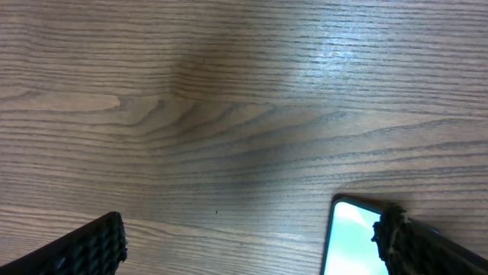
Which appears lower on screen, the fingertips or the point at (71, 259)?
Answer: the point at (71, 259)
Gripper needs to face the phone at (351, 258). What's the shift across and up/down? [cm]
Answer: right 10.0 centimeters; down 12.8 centimeters
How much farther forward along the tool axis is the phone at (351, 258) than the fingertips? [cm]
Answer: 8.5 centimeters
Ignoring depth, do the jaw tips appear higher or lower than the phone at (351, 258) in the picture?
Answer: higher
